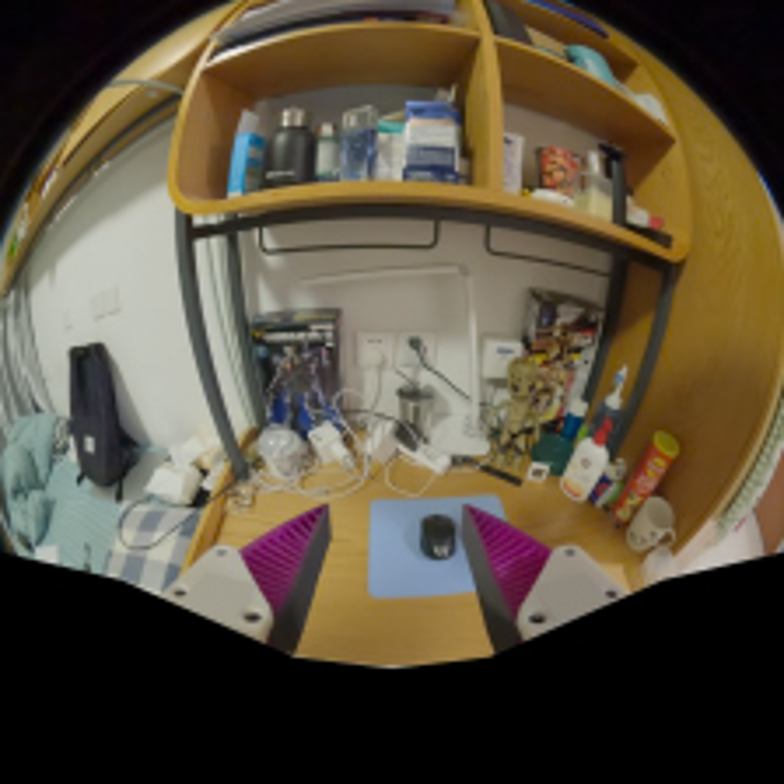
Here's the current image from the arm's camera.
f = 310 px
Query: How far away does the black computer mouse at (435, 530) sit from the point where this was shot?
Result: 47.5 centimeters
